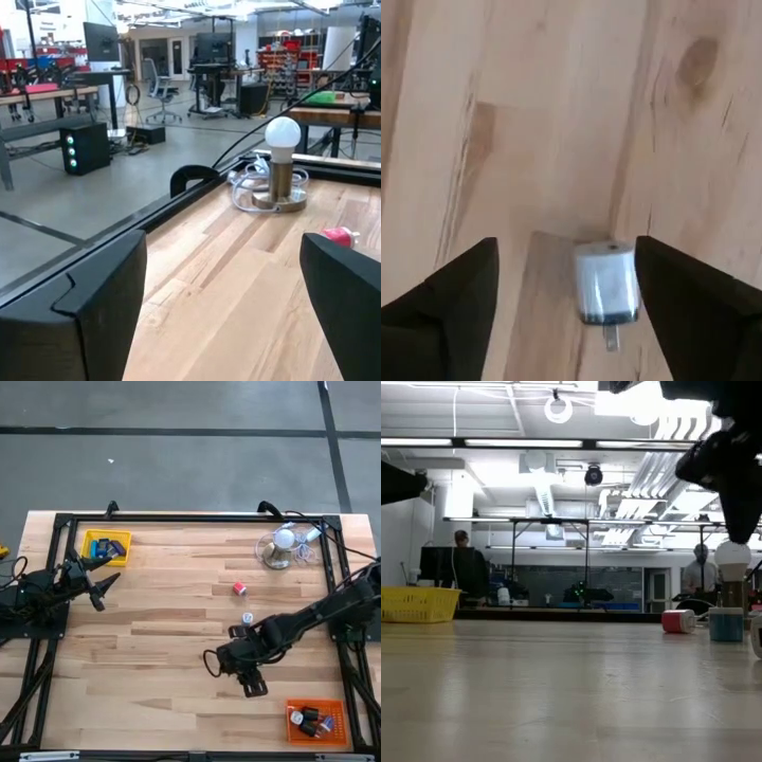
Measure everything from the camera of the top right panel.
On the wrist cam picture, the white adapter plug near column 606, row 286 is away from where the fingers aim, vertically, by 41 millimetres down.
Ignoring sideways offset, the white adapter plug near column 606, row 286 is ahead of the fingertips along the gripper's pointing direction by 38 millimetres.
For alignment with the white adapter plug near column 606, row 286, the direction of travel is right.
